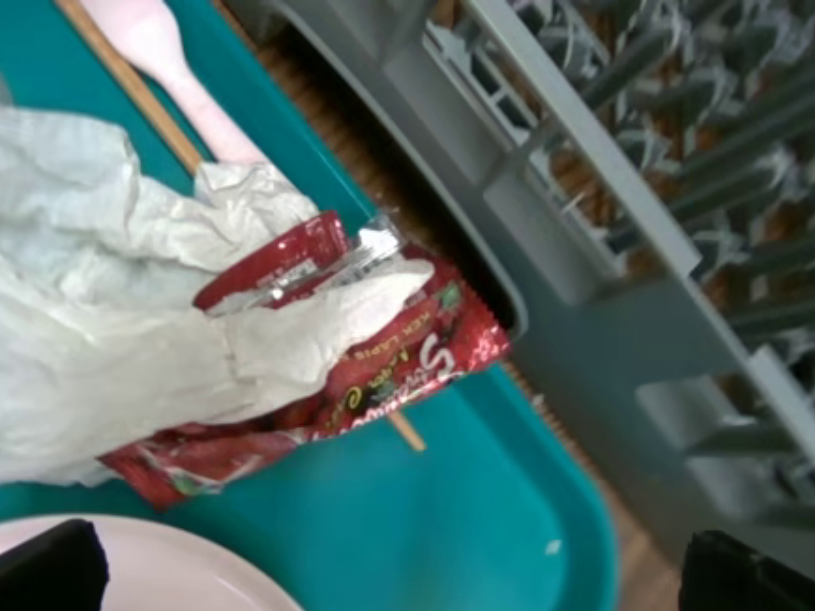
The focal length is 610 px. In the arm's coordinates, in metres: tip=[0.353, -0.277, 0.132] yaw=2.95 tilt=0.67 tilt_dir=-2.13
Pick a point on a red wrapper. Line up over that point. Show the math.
Red wrapper: at (441, 343)
Going straight down, the gripper lands at: (290, 486)
Offset right in the picture ≈ 0.036 m
Offset up in the picture ≈ 0.046 m
Picture right, in the arm's axes = (cos(yaw), sin(yaw)) = (cos(2.95), sin(2.95)) = (-0.982, 0.190)
Picture up, in the arm's axes = (-sin(yaw), cos(yaw)) = (-0.190, -0.982)
Move = offset right × picture right + offset up × picture up = 0.036 × (-0.982, 0.190) + 0.046 × (-0.190, -0.982) = (-0.044, -0.038) m
Goal = tip + move = (0.353, -0.277) + (-0.044, -0.038) = (0.309, -0.315) m
Length of the move = √((-0.044)² + (-0.038)²) = 0.058 m
Lined up to begin with (within 0.02 m)? 0.058 ≥ 0.02, so no
